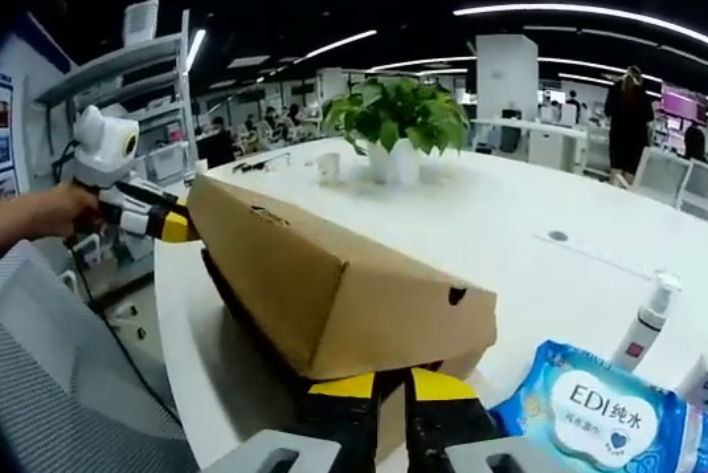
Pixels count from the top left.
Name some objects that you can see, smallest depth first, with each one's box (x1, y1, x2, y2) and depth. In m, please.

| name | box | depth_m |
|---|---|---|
| green potted plant | [324, 77, 468, 184] | 0.616 |
| white cup | [316, 152, 340, 184] | 0.768 |
| gray mesh chair | [585, 125, 610, 180] | 2.277 |

